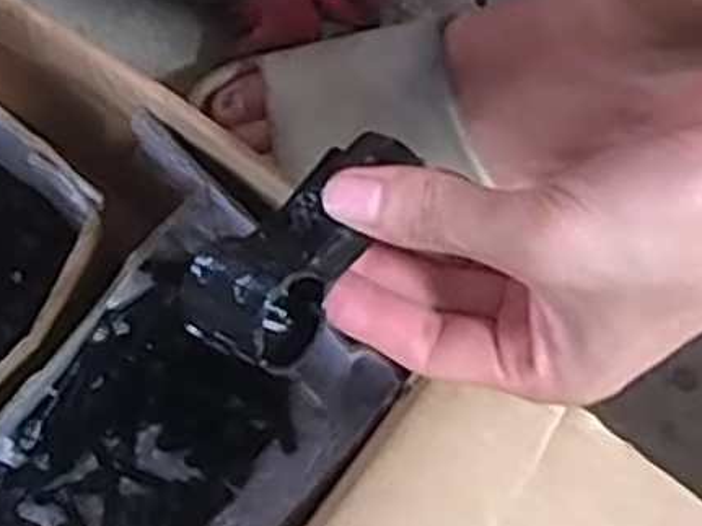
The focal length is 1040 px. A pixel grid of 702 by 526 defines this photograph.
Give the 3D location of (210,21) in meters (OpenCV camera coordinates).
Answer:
(-0.075, -0.129, 0.543)

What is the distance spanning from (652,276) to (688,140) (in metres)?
0.037

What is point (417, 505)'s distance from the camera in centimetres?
33.9

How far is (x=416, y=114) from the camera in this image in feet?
1.480

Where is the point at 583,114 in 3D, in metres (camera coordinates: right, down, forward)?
(0.097, -0.064, 0.455)

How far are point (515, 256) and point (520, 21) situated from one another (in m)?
0.188

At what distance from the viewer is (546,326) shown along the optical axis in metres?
0.307

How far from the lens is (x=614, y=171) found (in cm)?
27.9

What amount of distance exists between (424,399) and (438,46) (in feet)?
0.569

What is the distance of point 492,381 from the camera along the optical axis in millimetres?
321

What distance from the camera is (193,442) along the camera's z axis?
464 millimetres

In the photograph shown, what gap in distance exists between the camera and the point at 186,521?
45.6cm

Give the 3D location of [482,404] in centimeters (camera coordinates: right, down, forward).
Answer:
(4.2, 4.5, 35.3)

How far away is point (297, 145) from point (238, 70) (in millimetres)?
70

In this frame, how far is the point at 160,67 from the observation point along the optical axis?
548mm

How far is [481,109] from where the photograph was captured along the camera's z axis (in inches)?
18.00
